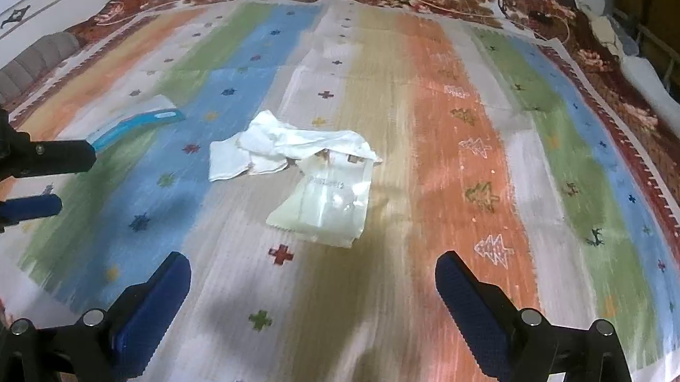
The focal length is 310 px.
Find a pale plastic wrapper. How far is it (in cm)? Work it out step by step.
Position in the image: (325, 209)
Edge pixels: (311, 240), (332, 150)
Apparent size = √((332 − 311)² + (240 − 150)²) = 92 px
Real size ≈ 7.5 cm
Depth = focal length × real size / apparent size = 310 × 7.5 / 92 = 25.3 cm
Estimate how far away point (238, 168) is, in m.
0.309
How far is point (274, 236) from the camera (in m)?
0.255
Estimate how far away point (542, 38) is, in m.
0.654
